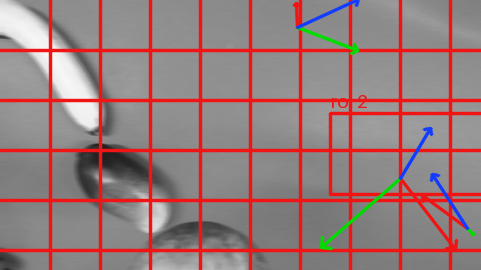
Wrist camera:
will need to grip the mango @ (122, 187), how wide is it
6.4 centimeters

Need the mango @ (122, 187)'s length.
11.6 centimeters

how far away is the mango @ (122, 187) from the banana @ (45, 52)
15.9 centimeters

